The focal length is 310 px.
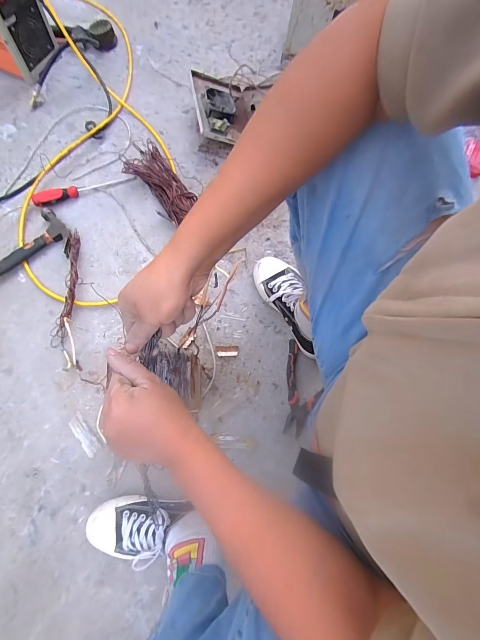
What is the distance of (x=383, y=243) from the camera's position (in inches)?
13.39

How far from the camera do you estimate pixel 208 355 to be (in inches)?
25.30

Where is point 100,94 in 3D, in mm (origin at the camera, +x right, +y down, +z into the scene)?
(-384, -601, 831)

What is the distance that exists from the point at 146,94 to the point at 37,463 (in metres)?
0.978

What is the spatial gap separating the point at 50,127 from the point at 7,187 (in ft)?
0.696

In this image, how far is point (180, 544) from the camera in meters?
0.416

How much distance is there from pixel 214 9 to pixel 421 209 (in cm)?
111.8

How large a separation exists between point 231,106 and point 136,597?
107.9cm

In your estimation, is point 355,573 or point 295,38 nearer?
point 355,573

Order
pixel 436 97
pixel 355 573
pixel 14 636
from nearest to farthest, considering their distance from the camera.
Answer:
1. pixel 436 97
2. pixel 355 573
3. pixel 14 636

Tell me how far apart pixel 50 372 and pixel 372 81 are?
664 millimetres

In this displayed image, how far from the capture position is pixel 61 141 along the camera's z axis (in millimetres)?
791

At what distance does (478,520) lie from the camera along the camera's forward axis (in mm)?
145

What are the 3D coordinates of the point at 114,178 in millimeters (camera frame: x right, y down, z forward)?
(-321, -347, 758)

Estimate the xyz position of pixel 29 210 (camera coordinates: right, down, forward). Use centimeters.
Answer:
(-49.9, -25.2, 68.9)

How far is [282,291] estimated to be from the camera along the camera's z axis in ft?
2.063

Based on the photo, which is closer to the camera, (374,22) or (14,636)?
(374,22)

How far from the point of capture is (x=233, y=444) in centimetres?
57.7

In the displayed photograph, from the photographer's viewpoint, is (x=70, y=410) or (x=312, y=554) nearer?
(x=312, y=554)

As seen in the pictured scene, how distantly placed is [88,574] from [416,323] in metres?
0.645

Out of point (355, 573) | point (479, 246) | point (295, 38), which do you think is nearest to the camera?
point (479, 246)

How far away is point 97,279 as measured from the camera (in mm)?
663

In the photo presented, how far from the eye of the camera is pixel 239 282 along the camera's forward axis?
706mm
